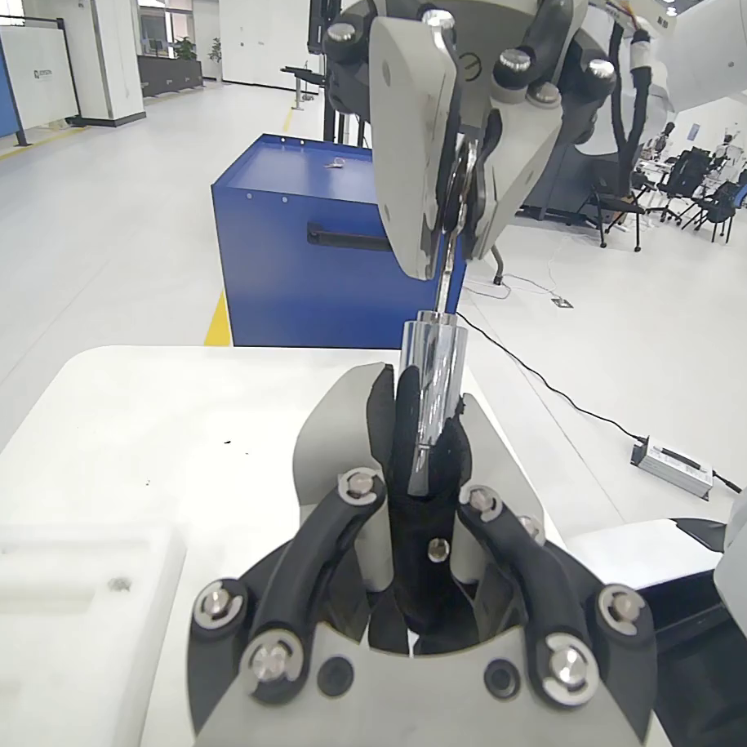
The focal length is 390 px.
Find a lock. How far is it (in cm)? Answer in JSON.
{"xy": [435, 381], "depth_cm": 11.9}
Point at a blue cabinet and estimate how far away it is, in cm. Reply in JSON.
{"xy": [305, 242], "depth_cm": 61.1}
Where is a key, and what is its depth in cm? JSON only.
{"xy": [455, 202], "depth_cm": 9.8}
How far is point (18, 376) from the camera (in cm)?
128.7
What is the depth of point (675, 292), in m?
3.154
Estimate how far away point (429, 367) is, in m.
0.120
